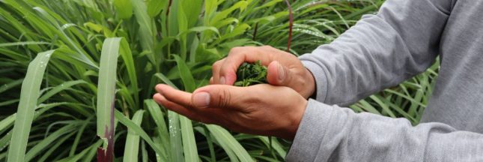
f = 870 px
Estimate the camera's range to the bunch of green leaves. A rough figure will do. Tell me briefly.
Its depth is about 41 inches.
